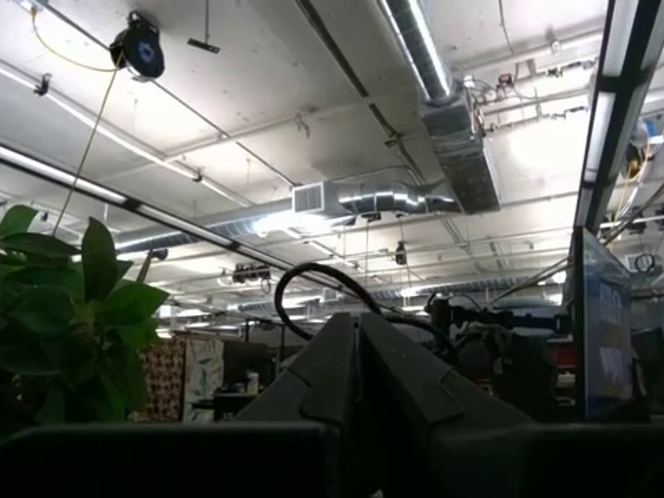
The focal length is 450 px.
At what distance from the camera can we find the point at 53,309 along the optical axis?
19.7 cm

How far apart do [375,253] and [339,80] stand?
2.934 m

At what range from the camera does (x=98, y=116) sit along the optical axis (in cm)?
310.9

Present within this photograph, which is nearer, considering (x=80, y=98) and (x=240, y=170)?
(x=80, y=98)

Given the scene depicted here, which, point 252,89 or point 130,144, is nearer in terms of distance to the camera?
point 252,89

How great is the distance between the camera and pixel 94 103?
3.023 metres

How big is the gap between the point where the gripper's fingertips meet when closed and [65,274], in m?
0.165

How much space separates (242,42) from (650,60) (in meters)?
2.074

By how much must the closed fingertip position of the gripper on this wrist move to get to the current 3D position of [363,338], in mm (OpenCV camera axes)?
(0, -2, -18)

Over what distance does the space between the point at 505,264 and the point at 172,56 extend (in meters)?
4.726

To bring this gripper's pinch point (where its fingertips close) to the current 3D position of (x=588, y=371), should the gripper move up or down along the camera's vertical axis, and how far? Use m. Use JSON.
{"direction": "down", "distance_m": 0.243}

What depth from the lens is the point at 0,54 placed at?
261.2 centimetres

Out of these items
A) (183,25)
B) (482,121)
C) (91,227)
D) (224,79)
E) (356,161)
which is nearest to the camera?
(91,227)

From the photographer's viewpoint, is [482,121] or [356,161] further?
[356,161]

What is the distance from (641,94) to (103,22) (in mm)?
2826

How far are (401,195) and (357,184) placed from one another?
0.373 m

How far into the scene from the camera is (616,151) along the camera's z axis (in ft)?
8.240

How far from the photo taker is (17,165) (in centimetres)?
267.3

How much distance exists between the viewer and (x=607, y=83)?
2086mm

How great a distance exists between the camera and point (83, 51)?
8.668ft

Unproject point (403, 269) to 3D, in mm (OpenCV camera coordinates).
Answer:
(906, 259, 5791)

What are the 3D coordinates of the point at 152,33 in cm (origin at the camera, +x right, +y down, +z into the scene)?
(-103.9, -124.6, 254.9)

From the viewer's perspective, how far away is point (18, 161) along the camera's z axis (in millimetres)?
2667

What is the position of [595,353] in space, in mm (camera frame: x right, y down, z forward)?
(599, 238, 1033)

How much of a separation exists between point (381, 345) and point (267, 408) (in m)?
0.031

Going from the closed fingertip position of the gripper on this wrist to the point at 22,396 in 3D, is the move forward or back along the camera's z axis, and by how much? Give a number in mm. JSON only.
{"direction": "forward", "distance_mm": 79}

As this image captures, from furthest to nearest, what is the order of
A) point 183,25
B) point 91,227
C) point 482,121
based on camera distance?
point 482,121, point 183,25, point 91,227
